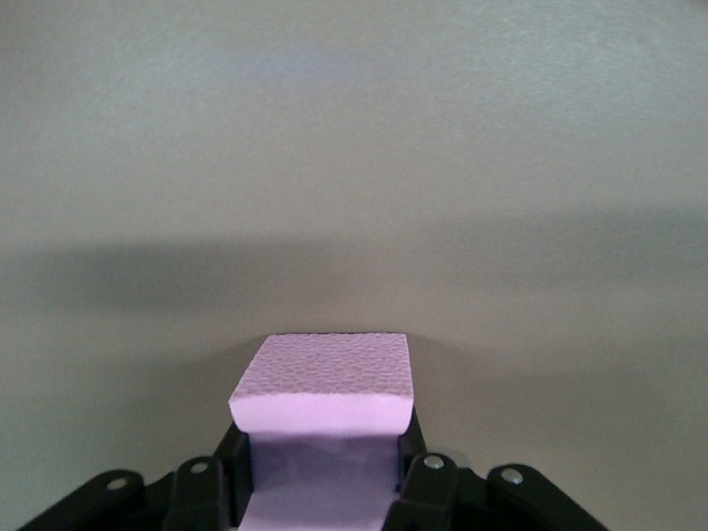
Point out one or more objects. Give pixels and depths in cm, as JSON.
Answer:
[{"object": "pale pink block", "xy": [324, 387], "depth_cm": 13.1}]

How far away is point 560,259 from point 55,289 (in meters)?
0.219

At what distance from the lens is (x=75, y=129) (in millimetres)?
172

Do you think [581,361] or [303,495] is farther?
[581,361]

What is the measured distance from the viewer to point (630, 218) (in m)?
0.171

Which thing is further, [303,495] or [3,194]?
[3,194]

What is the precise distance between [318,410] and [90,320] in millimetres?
128

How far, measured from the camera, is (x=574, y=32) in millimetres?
156

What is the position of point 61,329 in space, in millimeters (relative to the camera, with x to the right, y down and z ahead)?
(-134, 28, 193)

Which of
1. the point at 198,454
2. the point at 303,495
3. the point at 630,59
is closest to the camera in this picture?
the point at 303,495

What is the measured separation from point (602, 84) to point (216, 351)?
0.191 metres

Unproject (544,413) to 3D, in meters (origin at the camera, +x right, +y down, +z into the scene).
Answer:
(0.085, 0.066, 0.193)

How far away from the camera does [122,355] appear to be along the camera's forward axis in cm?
19.5

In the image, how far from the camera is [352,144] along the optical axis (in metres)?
0.169

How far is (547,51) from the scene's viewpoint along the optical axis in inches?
6.21

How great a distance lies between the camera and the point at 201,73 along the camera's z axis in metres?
0.165

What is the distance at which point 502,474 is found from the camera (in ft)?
0.352

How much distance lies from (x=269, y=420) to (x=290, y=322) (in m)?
0.064
